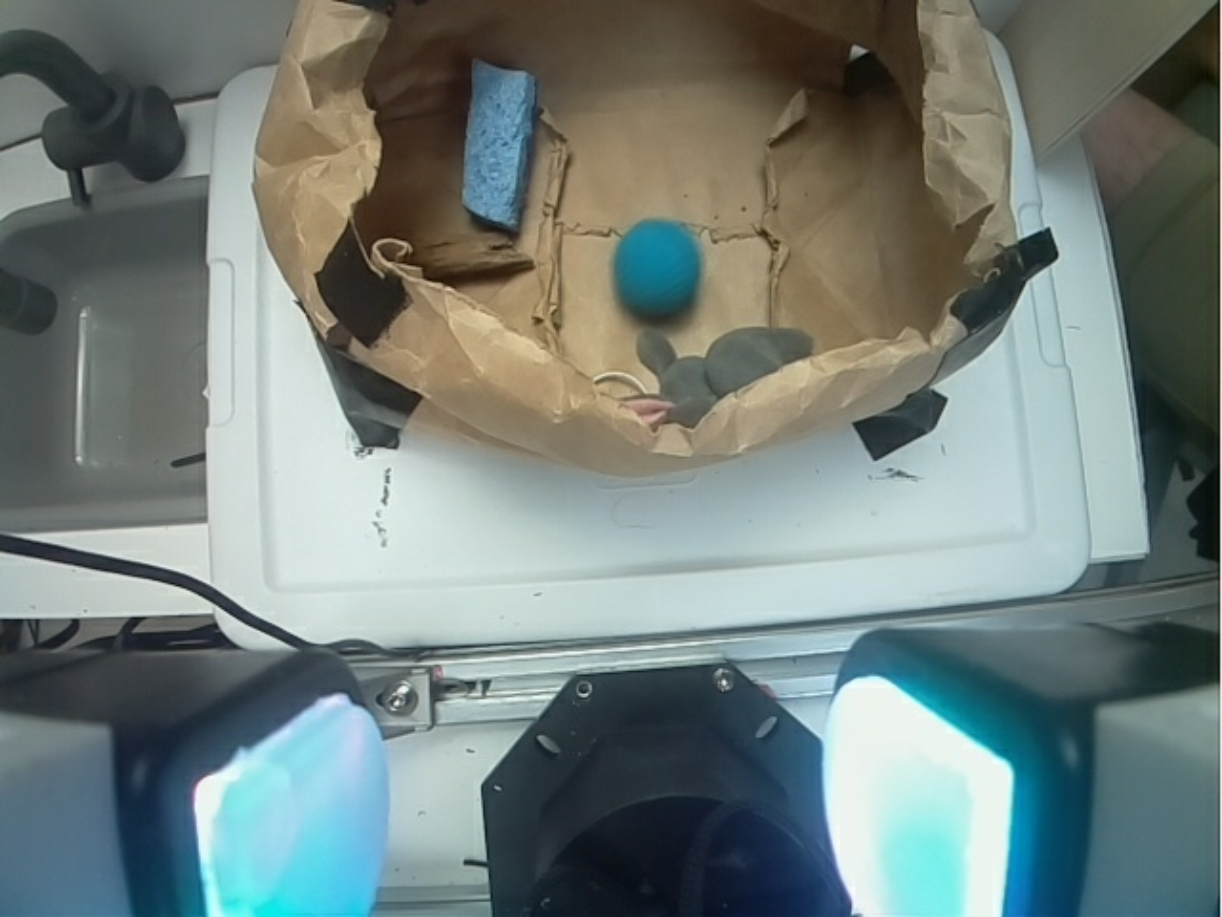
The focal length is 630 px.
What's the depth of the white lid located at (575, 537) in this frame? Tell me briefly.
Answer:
Around 29.1 cm.
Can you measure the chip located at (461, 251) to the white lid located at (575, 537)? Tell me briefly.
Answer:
Estimated: 14.1 cm.
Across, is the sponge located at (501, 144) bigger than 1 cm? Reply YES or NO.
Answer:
YES
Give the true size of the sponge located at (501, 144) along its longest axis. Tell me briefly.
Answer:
6.7 cm or so.
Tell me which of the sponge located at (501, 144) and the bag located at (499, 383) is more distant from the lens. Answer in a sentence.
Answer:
The sponge is further away.
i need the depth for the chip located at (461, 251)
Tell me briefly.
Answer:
Maybe 28.5 cm.
